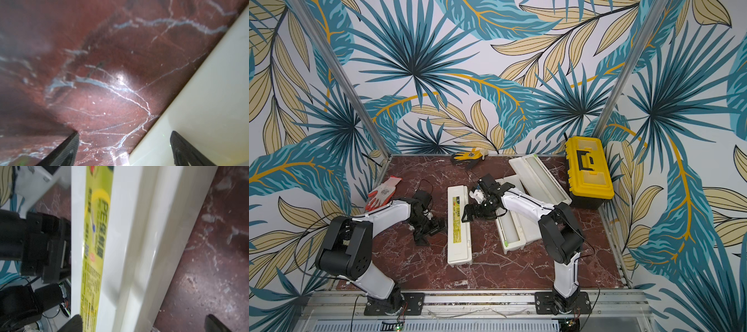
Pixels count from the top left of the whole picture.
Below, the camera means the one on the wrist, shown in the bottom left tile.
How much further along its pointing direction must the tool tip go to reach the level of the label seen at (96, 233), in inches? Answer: 1.3 in.
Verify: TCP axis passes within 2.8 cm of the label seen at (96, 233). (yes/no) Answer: No.
